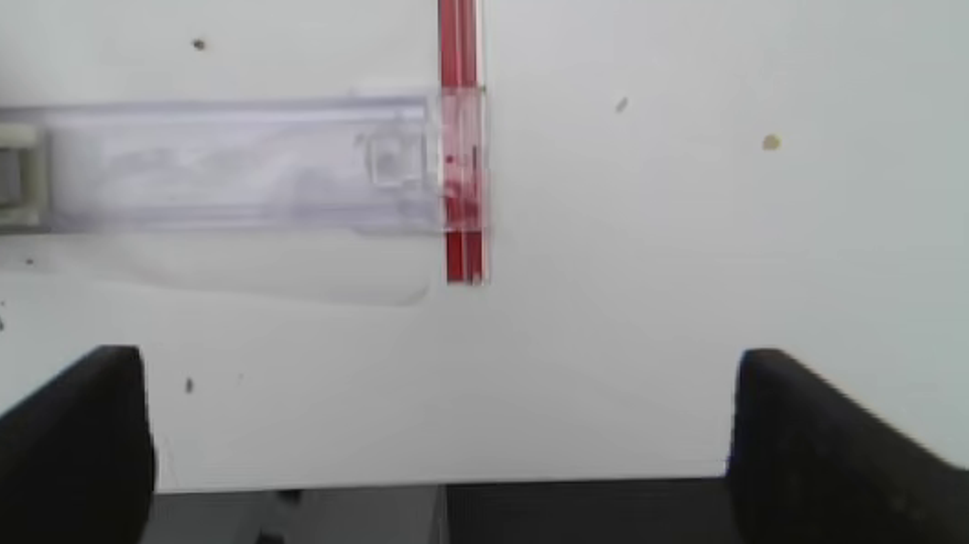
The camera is 245 mm above the tabletop.
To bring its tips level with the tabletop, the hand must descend 129 mm.
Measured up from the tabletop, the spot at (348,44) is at 0 mm.
